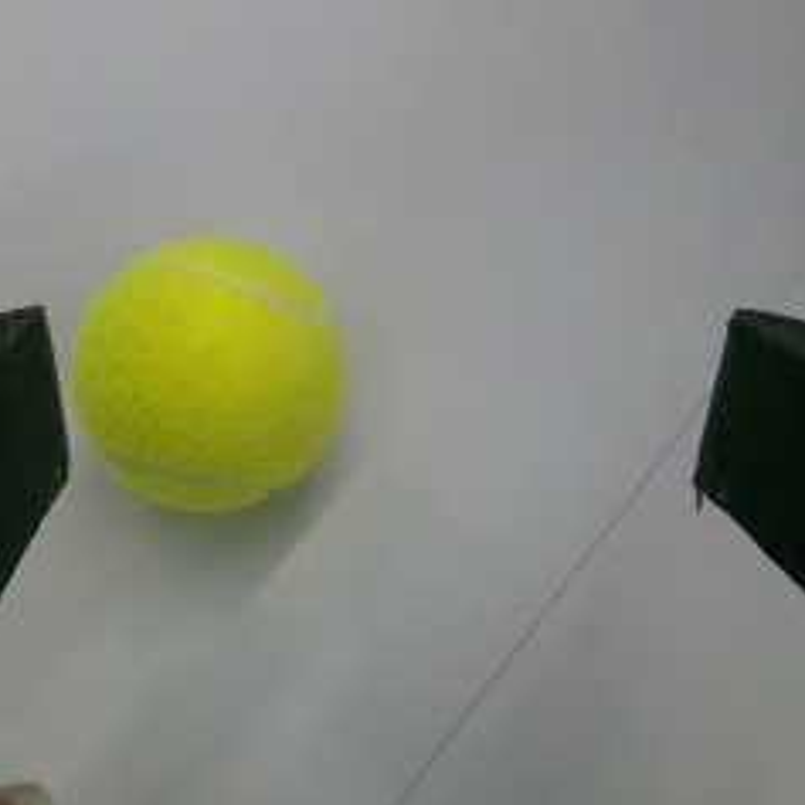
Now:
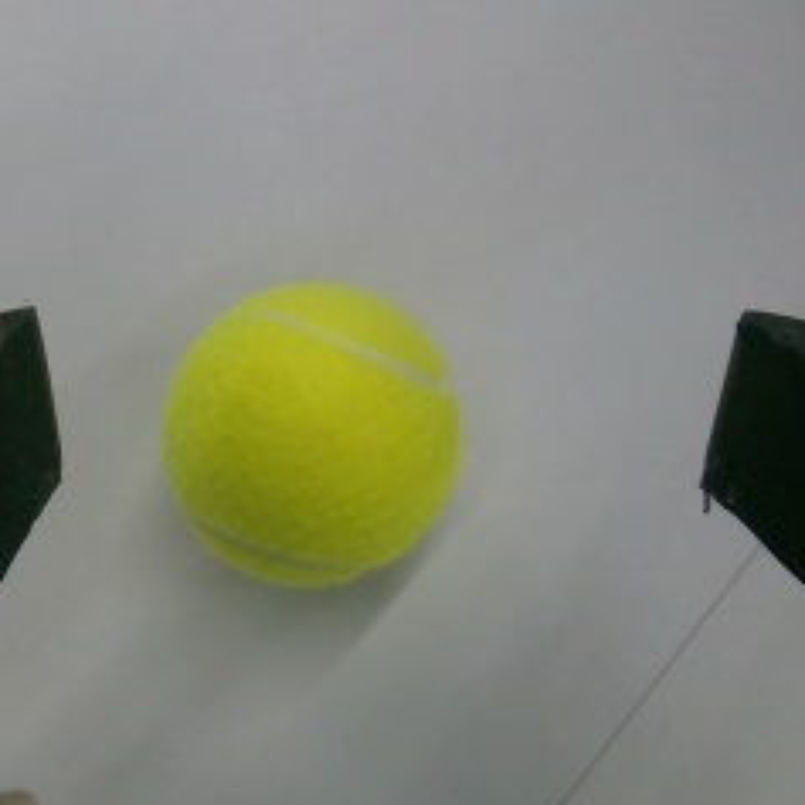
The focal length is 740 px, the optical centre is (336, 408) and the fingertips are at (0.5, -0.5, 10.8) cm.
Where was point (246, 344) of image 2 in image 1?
[138, 280]
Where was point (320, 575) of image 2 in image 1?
[218, 495]
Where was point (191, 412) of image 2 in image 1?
[90, 344]
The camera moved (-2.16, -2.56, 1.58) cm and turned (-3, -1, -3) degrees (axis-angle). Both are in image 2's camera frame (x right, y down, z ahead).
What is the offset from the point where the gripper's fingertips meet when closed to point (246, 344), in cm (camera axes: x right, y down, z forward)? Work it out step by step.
In image 1: (138, 280)
Lens distortion: small
Without the rotation = (138, 280) rotated by (3, 1, 3) degrees = (158, 230)
Parallax in y = 230 - 344 = -114 px
Pixels from centre = 230 - 408 = -178 px
Depth = (focal length × move down - pixels from centre × move ahead) / parallax = (740 × (-2.56) - (-178) × 1.58) / (-114) = (-1894.4 - (-281.24)) / (-114) = -1613.16 / (-114) = 14.2 cm
Right of the camera = (x - centre x) × depth / focal length = (246 - 336) × 14.2 / 740 = -1.7 cm
Down from the camera = (y - centre y) × depth / focal length = (344 - 408) × 14.2 / 740 = -1.2 cm
From the fingertips = (right, down, depth) - fingertips = (-1.7, -1.2, 14.2) - (0.5, -0.5, 10.8) = (-2.2, -0.7, 3.4) cm
If I closed now, would that point be between the fingertips? no
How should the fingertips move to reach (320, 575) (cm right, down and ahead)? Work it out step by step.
In image 1: (218, 495)
Lens distortion: small
Without the rotation = (218, 495) rotated by (3, 1, 3) degrees = (228, 450)
Parallax in y = 450 - 575 = -125 px
Pixels from centre = 450 - 408 = 42 px
Depth = (focal length × move down - pixels from centre × move ahead) / parallax = (740 × (-2.56) - 42 × 1.58) / (-125) = (-1894.4 - 66.36) / (-125) = -1960.76 / (-125) = 15.7 cm
Right of the camera = (x - centre x) × depth / focal length = (320 - 336) × 15.7 / 740 = -0.3 cm
Down from the camera = (y - centre y) × depth / focal length = (575 - 408) × 15.7 / 740 = 3.5 cm
From the fingertips = (right, down, depth) - fingertips = (-0.3, 3.5, 15.7) - (0.5, -0.5, 10.8) = (-0.8, 4.0, 4.9) cm
If I closed now, would that point be between the fingertips? no
